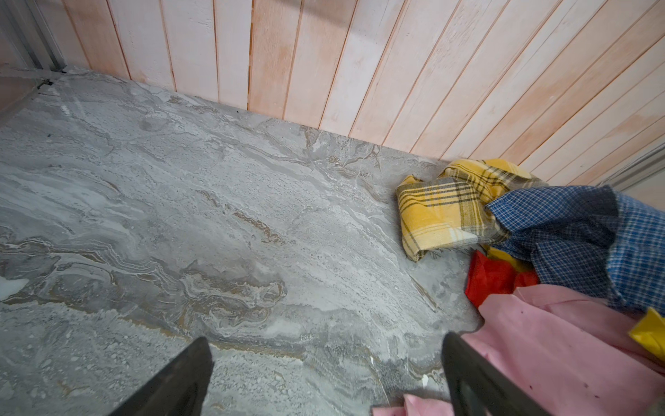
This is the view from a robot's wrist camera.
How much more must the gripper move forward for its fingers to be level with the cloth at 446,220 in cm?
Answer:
21.9cm
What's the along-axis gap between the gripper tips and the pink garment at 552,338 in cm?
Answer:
8.2cm
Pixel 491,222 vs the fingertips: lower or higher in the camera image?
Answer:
higher
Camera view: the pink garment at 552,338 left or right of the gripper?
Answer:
right
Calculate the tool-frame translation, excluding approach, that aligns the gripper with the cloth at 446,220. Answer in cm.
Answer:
right 16.9cm, down 6.3cm
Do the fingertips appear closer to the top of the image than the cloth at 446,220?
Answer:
no
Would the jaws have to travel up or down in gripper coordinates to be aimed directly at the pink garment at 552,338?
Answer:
down
